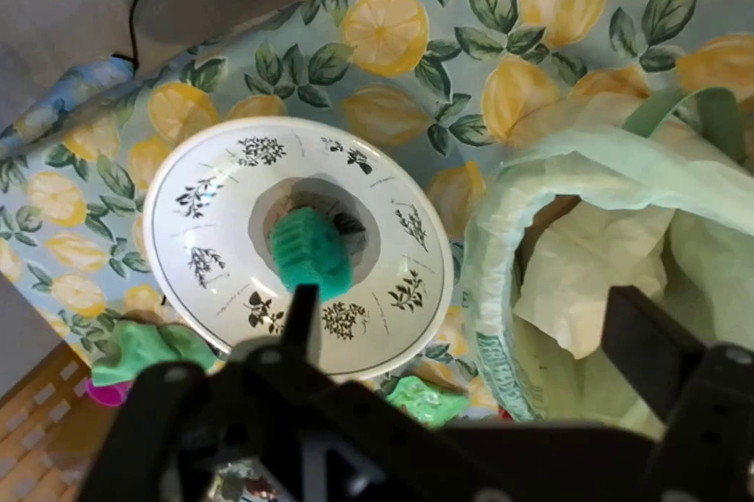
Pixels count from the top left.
What is the depth value of the bowl at (263,167)? Tell me briefly.

About 22.0 in.

How much is the width of the green sponge at (308,248)? Tell me briefly.

Close to 2.9 in.

For the log: distance between the green sponge at (308,248) and the bowl at (263,167)? Tell me briefly.

4.2 in or so.

